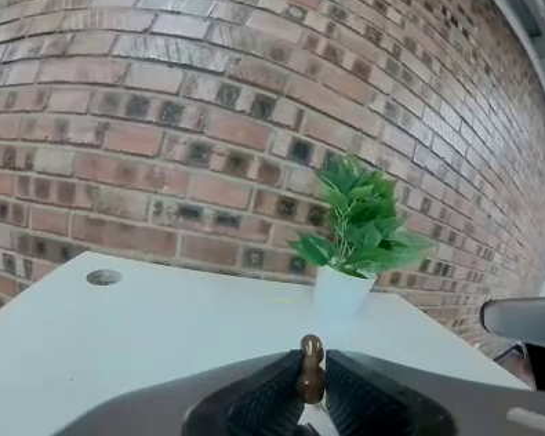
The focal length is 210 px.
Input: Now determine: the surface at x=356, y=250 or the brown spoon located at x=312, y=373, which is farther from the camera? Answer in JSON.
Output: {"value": "surface at x=356, y=250"}
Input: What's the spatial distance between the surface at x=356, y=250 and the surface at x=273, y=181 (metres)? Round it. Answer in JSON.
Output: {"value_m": 0.21}
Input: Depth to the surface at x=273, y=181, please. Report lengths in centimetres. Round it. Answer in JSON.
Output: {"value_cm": 43}
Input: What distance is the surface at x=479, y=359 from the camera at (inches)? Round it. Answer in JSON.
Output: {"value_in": 9}
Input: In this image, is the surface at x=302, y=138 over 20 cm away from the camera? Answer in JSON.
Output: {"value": true}
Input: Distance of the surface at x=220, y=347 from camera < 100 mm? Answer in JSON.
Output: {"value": false}
